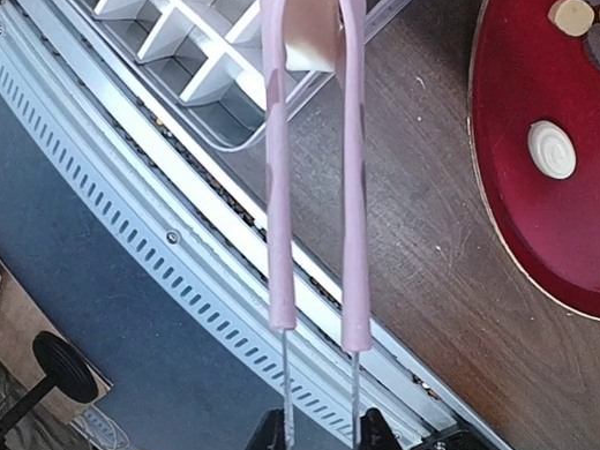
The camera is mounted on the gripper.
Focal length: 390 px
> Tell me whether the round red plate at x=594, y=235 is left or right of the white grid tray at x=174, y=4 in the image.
right
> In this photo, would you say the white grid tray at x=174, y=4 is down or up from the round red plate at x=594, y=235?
up
